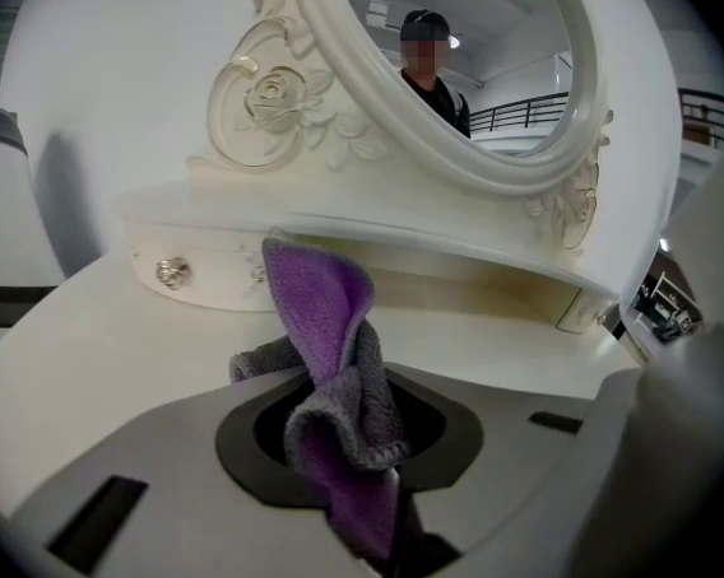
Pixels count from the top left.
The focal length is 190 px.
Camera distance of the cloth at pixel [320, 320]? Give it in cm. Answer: 9.6 centimeters
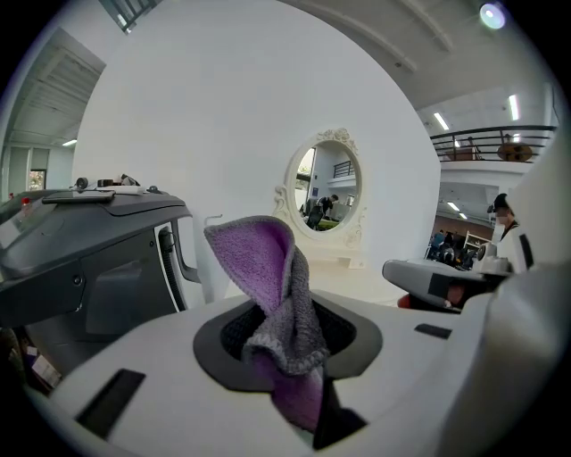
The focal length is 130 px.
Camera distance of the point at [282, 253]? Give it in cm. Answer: 10.4 centimeters
